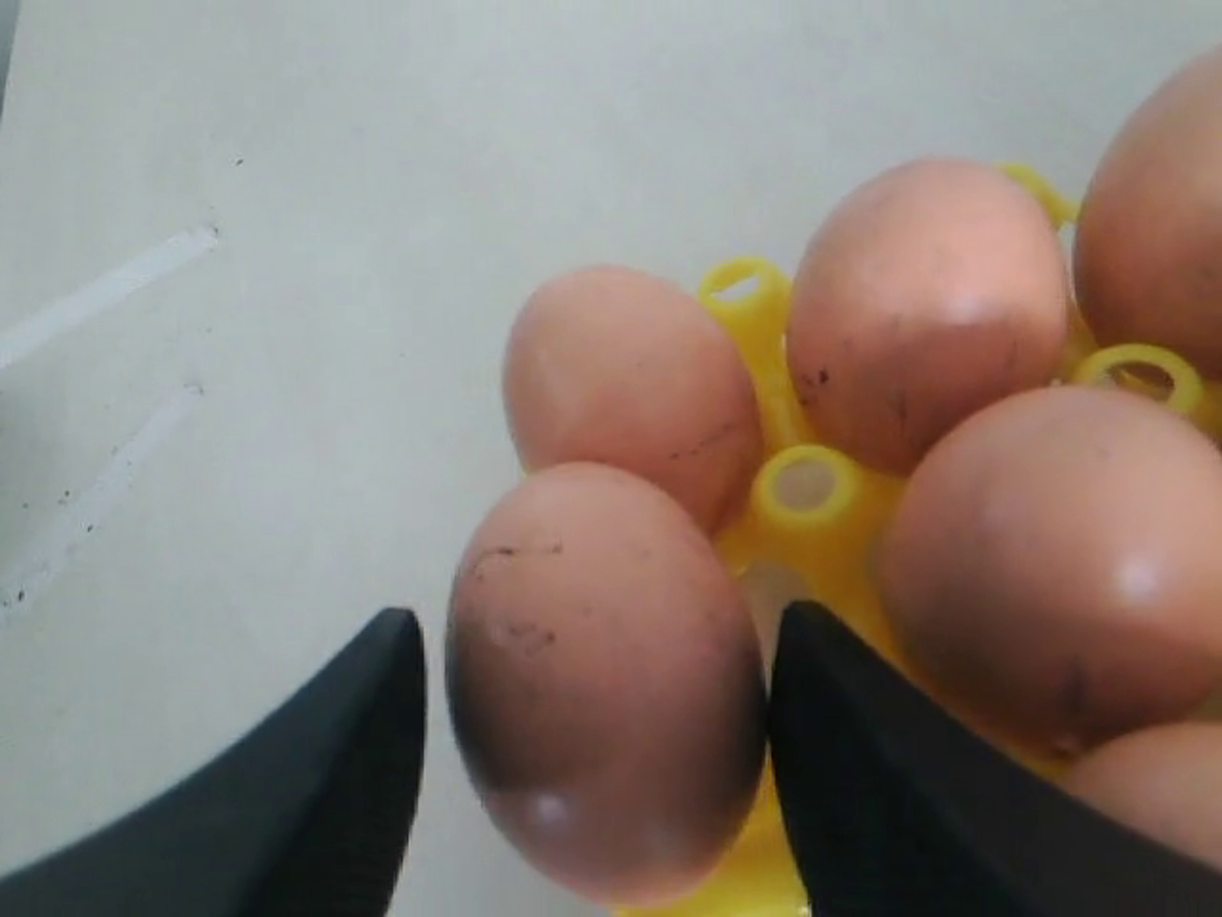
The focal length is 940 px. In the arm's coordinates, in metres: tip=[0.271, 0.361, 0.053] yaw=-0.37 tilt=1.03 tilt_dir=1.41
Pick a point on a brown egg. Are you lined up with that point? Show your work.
Brown egg: at (606, 709)
Spot straight below the gripper: (603, 668)
Gap right in the image: about 0.005 m
Gap up in the image: about -0.011 m
Image right, in the arm's axes = (cos(yaw), sin(yaw)) = (cos(-0.37), sin(-0.37)) = (0.932, -0.362)
Image up, in the arm's axes = (-sin(yaw), cos(yaw)) = (0.362, 0.932)
Move = gap right * image right + gap up * image up = 0.005 * (0.932, -0.362) + (-0.011) * (0.362, 0.932) = (0.001, -0.012) m
Goal = tip + move = (0.271, 0.361) + (0.001, -0.012) = (0.272, 0.349) m
Length of the move = sqrt(0.001^2 + (-0.012)^2) = 0.012 m
Lined up (within 0.02 m)? 0.012 < 0.02, so yes
